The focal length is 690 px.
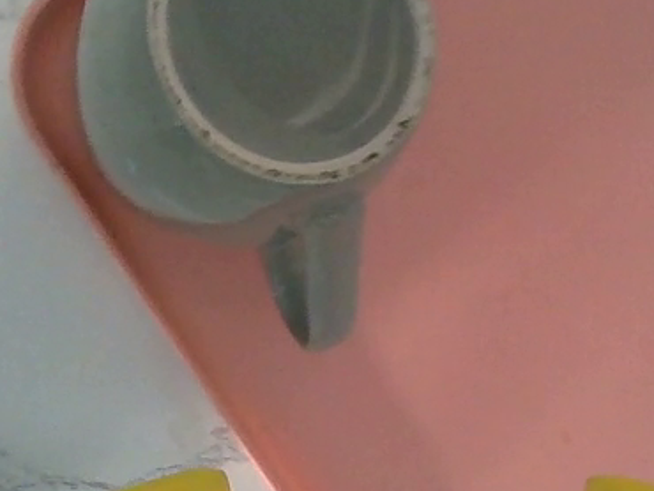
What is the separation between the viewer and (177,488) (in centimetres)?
8.4

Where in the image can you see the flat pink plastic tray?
(600, 225)

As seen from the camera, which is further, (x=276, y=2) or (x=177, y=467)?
(x=177, y=467)

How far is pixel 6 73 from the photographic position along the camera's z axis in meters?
0.207

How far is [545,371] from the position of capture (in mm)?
264

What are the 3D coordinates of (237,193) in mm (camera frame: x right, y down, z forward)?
(-16, -9, 131)

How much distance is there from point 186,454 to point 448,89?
0.153 metres

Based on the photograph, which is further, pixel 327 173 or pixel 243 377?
pixel 243 377

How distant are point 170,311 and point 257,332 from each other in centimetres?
2.8

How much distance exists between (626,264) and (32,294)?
219 mm

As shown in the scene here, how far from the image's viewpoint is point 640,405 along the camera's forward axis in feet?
0.918

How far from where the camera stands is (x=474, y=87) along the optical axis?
25.0 cm

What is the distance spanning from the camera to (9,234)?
20.9 cm

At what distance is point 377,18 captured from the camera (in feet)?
0.425

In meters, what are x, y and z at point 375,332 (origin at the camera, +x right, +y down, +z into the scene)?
(0.017, 0.031, 0.241)

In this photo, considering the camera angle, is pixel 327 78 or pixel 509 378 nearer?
pixel 327 78

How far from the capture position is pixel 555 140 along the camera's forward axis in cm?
26.1

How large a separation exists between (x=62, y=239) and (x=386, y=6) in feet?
0.422
